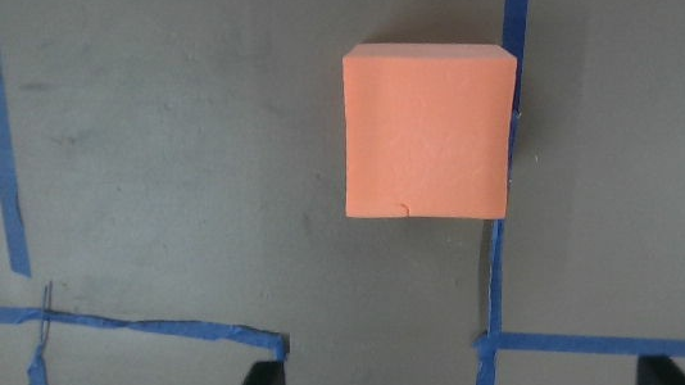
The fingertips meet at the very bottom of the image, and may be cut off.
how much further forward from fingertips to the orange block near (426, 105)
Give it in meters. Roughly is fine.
0.06 m
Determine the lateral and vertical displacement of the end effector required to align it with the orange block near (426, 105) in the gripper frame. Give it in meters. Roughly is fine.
0.01 m left, 0.07 m up
